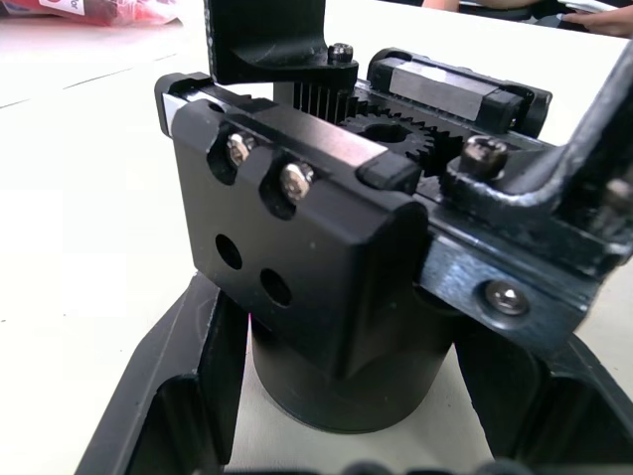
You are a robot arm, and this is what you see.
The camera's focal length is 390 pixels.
<question>What depth would a depth sensor at the camera report for the spot at (394, 434)?
A: 57 millimetres B: 87 millimetres</question>
<answer>B</answer>
<question>What depth would a depth sensor at the camera report for the spot at (280, 68)?
A: 37 millimetres B: 66 millimetres</question>
<answer>B</answer>
<question>What depth would a depth sensor at the camera report for the spot at (196, 216)?
A: 13 millimetres B: 61 millimetres C: 29 millimetres D: 131 millimetres</question>
<answer>B</answer>
<question>What depth would a depth sensor at the camera report for the spot at (269, 325)?
A: 11 millimetres B: 35 millimetres C: 61 millimetres D: 20 millimetres</question>
<answer>C</answer>
